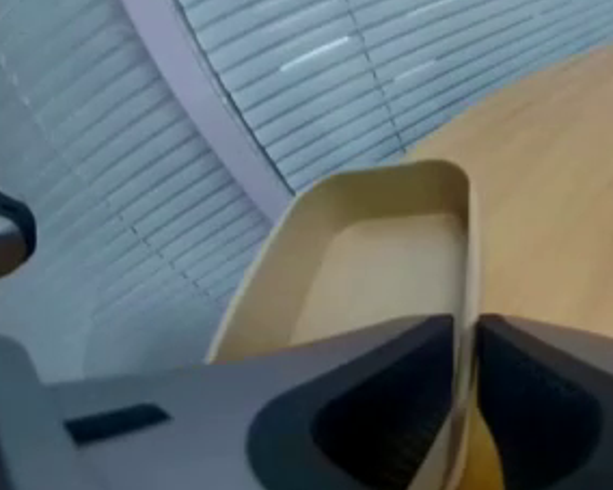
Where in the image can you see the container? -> (355, 253)
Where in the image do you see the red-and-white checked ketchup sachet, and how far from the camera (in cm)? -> Not visible
